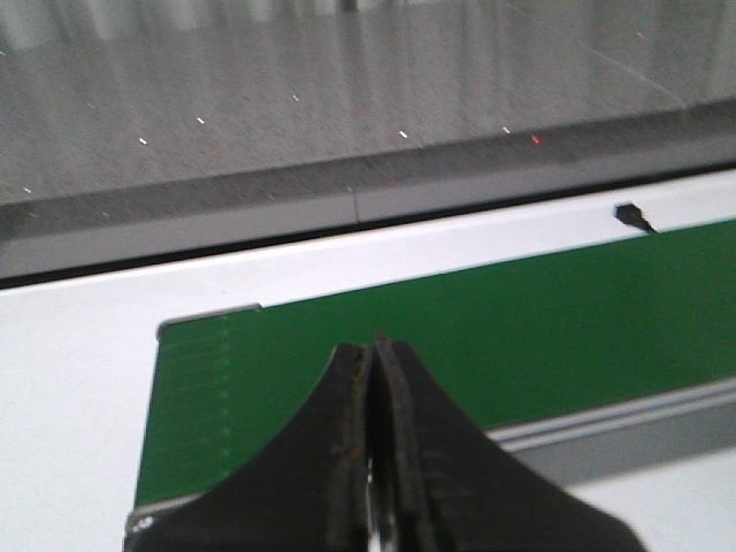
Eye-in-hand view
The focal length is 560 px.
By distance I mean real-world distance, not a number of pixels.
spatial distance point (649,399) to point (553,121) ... 0.349 m
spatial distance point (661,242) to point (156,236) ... 0.490 m
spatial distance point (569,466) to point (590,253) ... 0.174 m
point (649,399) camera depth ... 0.347 m
